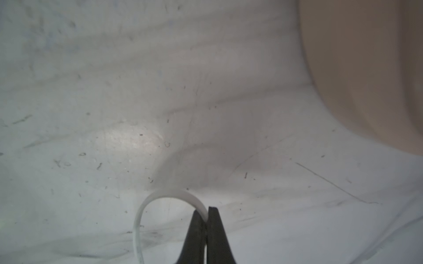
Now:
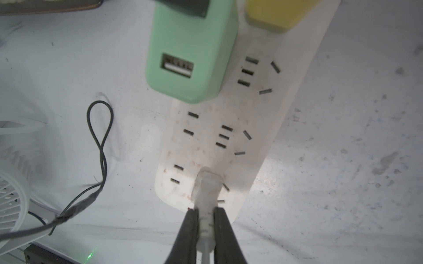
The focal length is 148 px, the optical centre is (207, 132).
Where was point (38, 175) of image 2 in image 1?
out of view
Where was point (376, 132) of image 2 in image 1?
out of view
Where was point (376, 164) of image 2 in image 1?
out of view
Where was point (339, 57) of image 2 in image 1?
out of view
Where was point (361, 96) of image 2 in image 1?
out of view
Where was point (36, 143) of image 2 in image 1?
out of view
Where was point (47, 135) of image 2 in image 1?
out of view
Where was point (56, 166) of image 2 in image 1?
out of view
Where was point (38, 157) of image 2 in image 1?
out of view
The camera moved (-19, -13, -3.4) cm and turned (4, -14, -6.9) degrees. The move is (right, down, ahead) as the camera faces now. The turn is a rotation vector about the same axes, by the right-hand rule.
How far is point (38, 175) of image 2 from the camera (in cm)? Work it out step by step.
In image 1: out of view, so can't triangulate
Depth ≈ 20.0 cm
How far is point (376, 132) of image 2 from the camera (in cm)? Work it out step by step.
In image 1: out of view, so can't triangulate
Depth ≈ 10.8 cm
